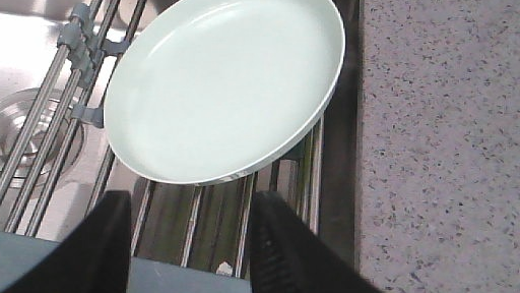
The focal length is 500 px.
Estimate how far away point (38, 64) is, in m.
0.569
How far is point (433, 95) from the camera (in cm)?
29.5
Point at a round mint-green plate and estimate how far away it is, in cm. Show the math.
Position in the image: (229, 77)
Opposite edges: (118, 157), (334, 5)
Apparent size = √((334 − 118)² + (157 − 5)²) = 264 px
Actual size ≈ 17.4 cm
Depth = focal length × actual size ÷ apparent size = 500 × 17.4 ÷ 264 = 33.0 cm
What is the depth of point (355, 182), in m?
0.265
